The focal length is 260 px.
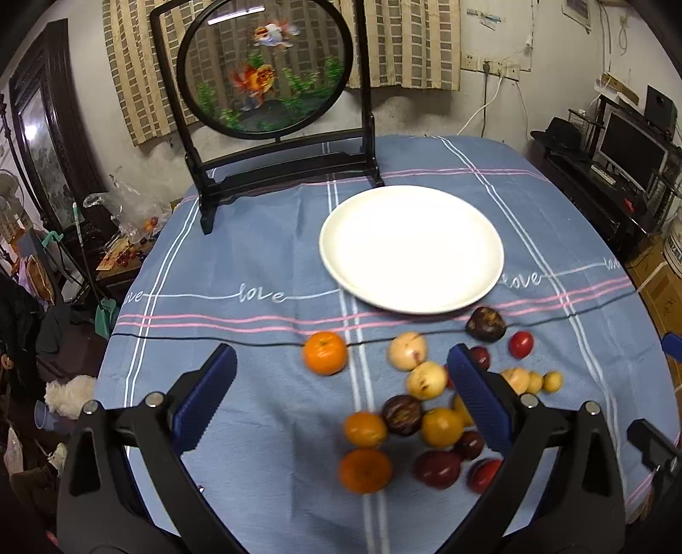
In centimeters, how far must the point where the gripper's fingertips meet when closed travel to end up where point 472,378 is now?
6.9

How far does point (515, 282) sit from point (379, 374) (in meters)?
0.229

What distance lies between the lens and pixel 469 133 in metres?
1.006

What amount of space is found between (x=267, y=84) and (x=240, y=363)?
1.398 ft

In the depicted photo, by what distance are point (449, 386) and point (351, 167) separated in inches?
16.71

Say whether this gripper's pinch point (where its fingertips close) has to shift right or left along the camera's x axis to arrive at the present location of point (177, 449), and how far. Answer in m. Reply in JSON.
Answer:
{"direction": "left", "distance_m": 0.049}

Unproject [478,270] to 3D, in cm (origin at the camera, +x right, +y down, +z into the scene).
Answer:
(18.6, 0.1, 32.1)

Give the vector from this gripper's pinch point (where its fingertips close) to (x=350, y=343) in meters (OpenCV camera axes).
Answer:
(0.011, 0.047, 0.153)

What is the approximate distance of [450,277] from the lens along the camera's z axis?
322 mm

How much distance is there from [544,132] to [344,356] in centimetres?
146.5

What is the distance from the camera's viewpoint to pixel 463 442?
177mm

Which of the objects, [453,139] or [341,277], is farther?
[453,139]

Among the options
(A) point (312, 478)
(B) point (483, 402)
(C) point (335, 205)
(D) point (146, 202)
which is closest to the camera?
(B) point (483, 402)

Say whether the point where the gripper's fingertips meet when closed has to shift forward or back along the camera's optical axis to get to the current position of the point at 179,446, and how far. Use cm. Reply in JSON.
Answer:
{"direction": "back", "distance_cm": 7.6}

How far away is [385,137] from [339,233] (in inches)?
15.81

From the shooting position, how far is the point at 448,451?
0.566ft

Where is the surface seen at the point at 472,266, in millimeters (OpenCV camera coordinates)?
(181, -5, 329)

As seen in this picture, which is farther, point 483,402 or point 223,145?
point 223,145

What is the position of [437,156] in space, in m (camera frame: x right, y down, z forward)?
(0.222, -0.258, 0.529)

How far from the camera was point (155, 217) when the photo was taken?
97.1cm

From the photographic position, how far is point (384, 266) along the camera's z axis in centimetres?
34.5

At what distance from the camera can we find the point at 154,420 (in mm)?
53

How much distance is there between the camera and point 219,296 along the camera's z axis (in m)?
0.338

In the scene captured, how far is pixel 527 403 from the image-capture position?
6.0 cm

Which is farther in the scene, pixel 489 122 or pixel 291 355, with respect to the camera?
pixel 489 122

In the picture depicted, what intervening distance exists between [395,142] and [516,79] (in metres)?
0.929

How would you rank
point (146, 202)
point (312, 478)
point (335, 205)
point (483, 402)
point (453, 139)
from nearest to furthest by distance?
point (483, 402) < point (312, 478) < point (335, 205) < point (453, 139) < point (146, 202)
